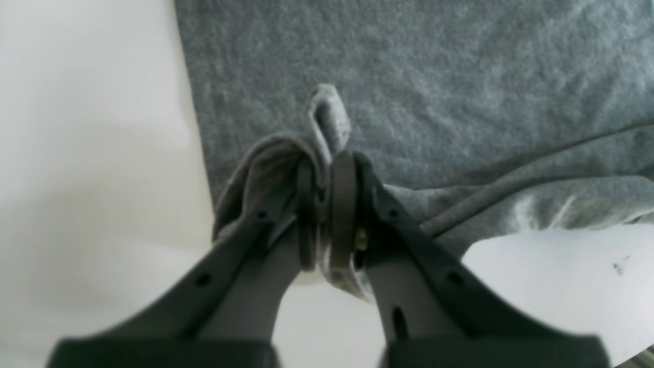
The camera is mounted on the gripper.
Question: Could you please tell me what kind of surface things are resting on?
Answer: They are resting on a plain, smooth, pale surface.

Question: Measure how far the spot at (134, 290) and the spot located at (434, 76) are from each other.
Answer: 24.3 cm

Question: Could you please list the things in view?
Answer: I can see a piece of cloth, a pale surface beneath it, and the black gripper fingers.

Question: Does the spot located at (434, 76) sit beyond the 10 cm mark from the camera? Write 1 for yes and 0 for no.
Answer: 1

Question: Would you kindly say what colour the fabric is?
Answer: The fabric is dark grey.

